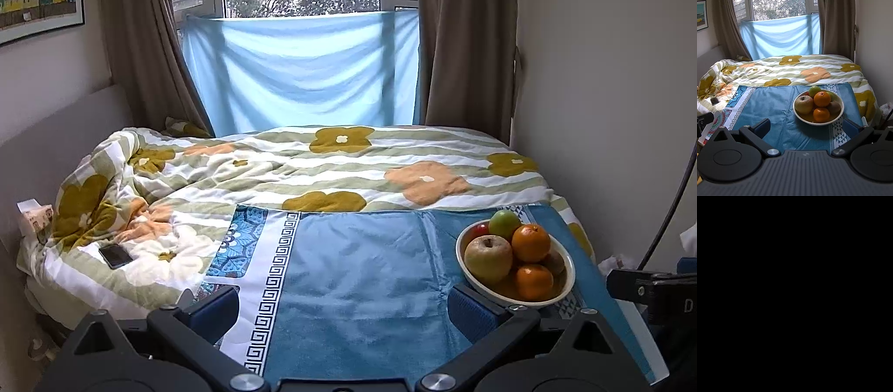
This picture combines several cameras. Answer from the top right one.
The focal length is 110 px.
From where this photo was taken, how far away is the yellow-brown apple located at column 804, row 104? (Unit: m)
0.404 meters, roughly.
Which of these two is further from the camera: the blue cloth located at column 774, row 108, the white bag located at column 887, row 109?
The white bag is the farther one.
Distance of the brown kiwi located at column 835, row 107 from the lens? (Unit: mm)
Approximately 407 millimeters.
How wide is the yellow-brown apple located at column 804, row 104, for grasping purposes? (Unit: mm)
About 73 millimeters across.
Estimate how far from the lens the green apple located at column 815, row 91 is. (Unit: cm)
44.4 centimeters, roughly.
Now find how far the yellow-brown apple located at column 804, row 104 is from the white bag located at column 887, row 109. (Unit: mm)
My estimate is 768 millimeters.
